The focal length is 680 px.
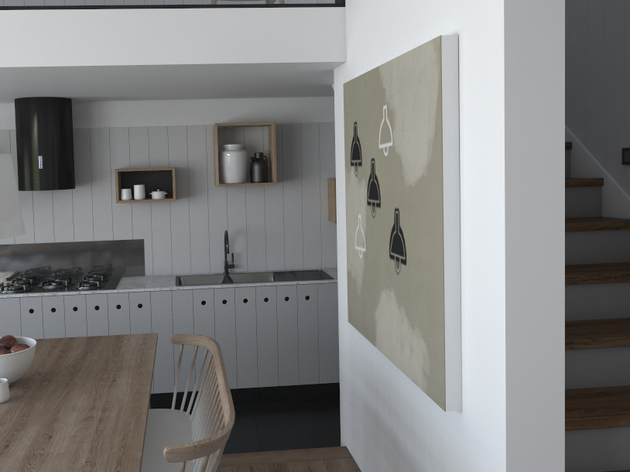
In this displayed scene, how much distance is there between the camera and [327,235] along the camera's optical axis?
5.65 meters

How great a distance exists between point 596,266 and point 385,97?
1251 mm

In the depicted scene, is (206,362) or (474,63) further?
(206,362)

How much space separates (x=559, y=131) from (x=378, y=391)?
5.62 feet

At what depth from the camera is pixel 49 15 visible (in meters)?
3.30

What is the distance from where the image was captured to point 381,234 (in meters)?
2.93

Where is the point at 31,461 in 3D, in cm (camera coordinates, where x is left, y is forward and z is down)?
(85, 202, 68)

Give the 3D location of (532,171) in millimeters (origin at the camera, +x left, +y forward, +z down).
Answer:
(-600, 1971, -182)

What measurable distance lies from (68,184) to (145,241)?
30.8 inches

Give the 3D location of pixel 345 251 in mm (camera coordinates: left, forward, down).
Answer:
(-165, 3823, 86)

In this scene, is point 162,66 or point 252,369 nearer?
point 162,66

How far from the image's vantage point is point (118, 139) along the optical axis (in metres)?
5.24

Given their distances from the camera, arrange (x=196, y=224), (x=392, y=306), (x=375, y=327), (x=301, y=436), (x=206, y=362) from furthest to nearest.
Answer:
(x=196, y=224) > (x=206, y=362) > (x=301, y=436) > (x=375, y=327) > (x=392, y=306)

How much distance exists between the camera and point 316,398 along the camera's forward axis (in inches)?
204

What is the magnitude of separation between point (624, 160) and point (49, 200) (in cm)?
396

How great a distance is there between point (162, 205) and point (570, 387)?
3.52 meters

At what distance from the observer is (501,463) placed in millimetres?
2077

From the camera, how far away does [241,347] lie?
16.5 ft

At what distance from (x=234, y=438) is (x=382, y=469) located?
144cm

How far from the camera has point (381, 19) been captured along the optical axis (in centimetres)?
299

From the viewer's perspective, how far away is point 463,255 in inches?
89.1

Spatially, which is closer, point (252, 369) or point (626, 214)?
point (626, 214)

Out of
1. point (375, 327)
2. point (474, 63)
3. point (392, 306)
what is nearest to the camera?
point (474, 63)
